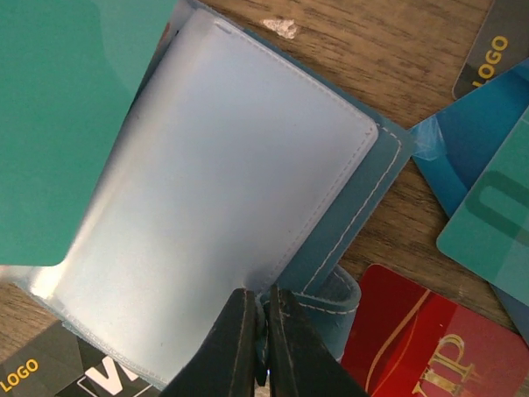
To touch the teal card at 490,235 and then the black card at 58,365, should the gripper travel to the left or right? Left.
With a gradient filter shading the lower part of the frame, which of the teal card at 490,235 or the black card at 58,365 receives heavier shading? The black card.
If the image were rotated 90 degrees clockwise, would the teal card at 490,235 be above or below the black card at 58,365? Below.
